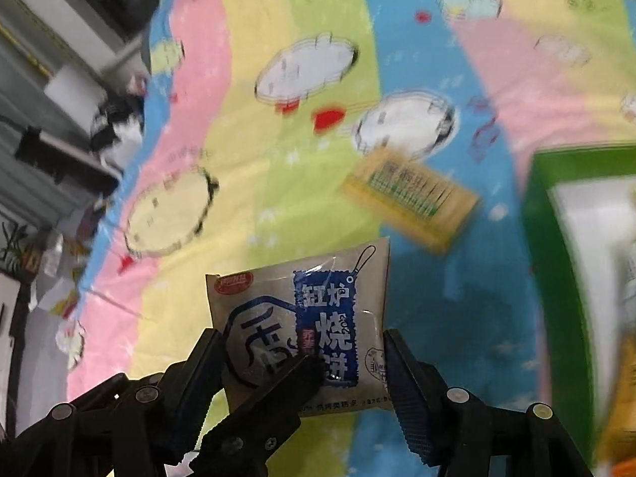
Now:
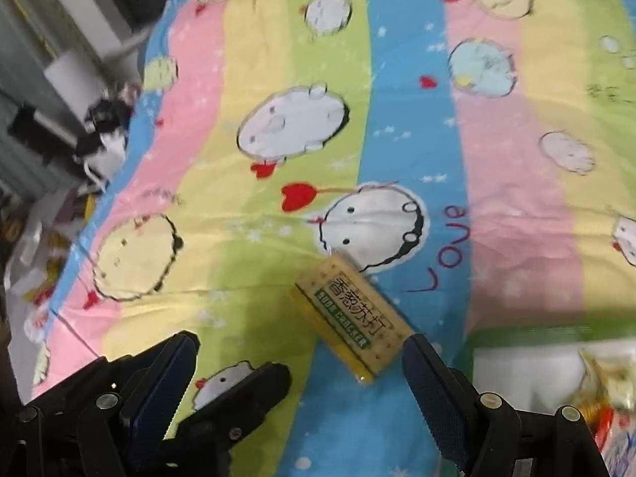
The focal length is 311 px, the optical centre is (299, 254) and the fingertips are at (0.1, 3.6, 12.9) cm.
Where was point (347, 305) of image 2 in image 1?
[404, 182]
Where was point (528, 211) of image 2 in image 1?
[542, 96]
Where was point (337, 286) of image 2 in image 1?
[389, 168]
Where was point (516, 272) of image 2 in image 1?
[548, 141]
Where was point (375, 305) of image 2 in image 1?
[431, 177]
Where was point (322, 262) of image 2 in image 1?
[368, 157]
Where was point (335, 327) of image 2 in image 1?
[397, 203]
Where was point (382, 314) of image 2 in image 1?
[439, 183]
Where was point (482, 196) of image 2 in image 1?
[498, 90]
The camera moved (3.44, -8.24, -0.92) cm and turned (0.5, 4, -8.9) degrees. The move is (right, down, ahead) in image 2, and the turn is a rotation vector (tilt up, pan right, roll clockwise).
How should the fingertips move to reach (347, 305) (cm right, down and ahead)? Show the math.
Same point in image 1: (404, 182)
Lens distortion: small
Corrected for the turn = (404, 182) rotated by (-0.5, -4, 8.9) degrees = (390, 201)
Shift in y = 201 - 305 = -104 px
Pixels from centre = 201 - 254 = -53 px
Depth = (focal length * move down - pixels from centre * move ahead) / shift = (311 * (-8.24) - (-53) * (-0.92)) / (-104) = (-2562.64 - 48.76) / (-104) = -2611.4 / (-104) = 25.1 cm
Right of the camera ~ 4.0 cm
Down from the camera ~ 4.2 cm
Offset = (right, down, depth) - fingertips = (4.0, 4.2, 25.1) - (0.1, 3.6, 12.9) = (3.9, 0.6, 12.2) cm
If I closed now, would that point be between the fingertips? no
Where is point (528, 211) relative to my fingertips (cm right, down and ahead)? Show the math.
Same point in image 1: (542, 96)
Lens distortion: too large to triangulate
Estimated depth ~ 24.8 cm
Right of the camera ~ 23.0 cm
Down from the camera ~ -4.3 cm
Offset = (right, down, depth) - fingertips = (23.0, -4.3, 24.8) - (0.1, 3.6, 12.9) = (22.9, -7.9, 11.9) cm
If I closed now, would that point be between the fingertips? no
